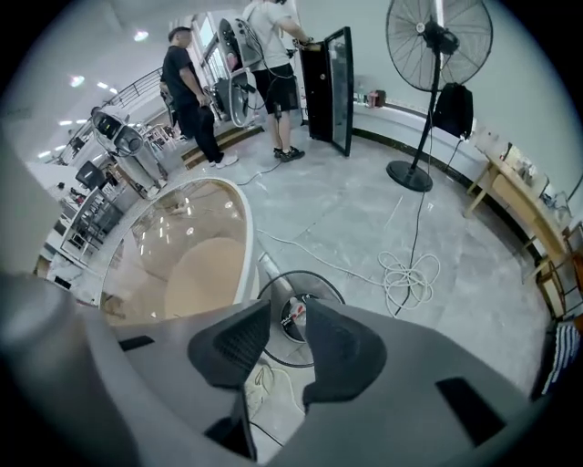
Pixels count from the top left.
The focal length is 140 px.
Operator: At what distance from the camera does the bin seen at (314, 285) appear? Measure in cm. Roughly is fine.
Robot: About 57 centimetres.
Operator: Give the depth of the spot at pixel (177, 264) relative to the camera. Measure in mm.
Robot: Looks like 511 millimetres.
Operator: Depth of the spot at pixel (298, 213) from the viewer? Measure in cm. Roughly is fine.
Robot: It's 83 centimetres away.
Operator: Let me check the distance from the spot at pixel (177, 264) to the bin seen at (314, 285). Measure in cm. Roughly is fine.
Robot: Around 63 centimetres, point to point.
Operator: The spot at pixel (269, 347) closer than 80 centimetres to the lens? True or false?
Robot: True.
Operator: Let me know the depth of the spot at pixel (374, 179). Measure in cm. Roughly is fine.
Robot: The camera is 90 centimetres from the spot at pixel (374, 179).
